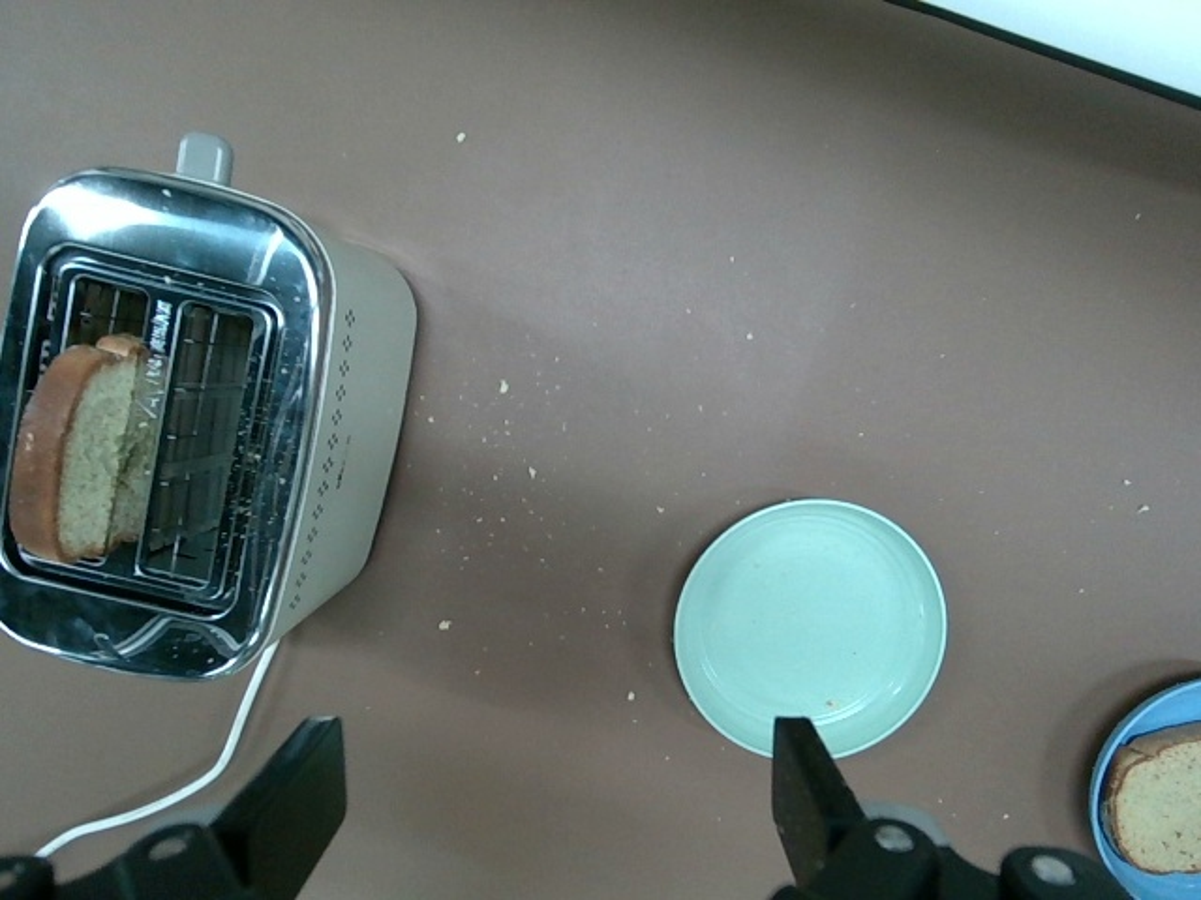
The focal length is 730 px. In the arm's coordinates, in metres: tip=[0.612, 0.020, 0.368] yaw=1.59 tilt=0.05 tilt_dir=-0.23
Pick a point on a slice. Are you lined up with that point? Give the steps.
Slice: pixel (68, 458)
Spot straight below the gripper: (599, 471)
Error right in the picture ~ -0.223 m
Error up in the picture ~ 0.045 m
Picture right, in the arm's axes = (cos(yaw), sin(yaw)) = (cos(1.59), sin(1.59)) = (-0.019, 1.000)
Picture up, in the arm's axes = (-sin(yaw), cos(yaw)) = (-1.000, -0.019)
Move = error right * picture right + error up * picture up = -0.223 * (-0.019, 1.000) + 0.045 * (-1.000, -0.019) = (-0.041, -0.224) m
Target = tip + move = (0.612, 0.020) + (-0.041, -0.224) = (0.571, -0.204) m
Length of the move = sqrt((-0.041)**2 + (-0.224)**2) = 0.228 m
Lined up (within 0.02 m)? 0.228 >= 0.02, so no
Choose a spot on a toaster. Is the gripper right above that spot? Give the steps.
Toaster: pixel (276, 329)
Spot straight below the gripper: (599, 471)
Error right in the picture ~ -0.149 m
Error up in the picture ~ 0.100 m
Picture right, in the arm's axes = (cos(yaw), sin(yaw)) = (cos(1.59), sin(1.59)) = (-0.019, 1.000)
Picture up, in the arm's axes = (-sin(yaw), cos(yaw)) = (-1.000, -0.019)
Move = error right * picture right + error up * picture up = -0.149 * (-0.019, 1.000) + 0.100 * (-1.000, -0.019) = (-0.097, -0.151) m
Target = tip + move = (0.612, 0.020) + (-0.097, -0.151) = (0.515, -0.131) m
Length of the move = sqrt((-0.097)**2 + (-0.151)**2) = 0.179 m
Lined up (within 0.02 m)? 0.179 >= 0.02, so no
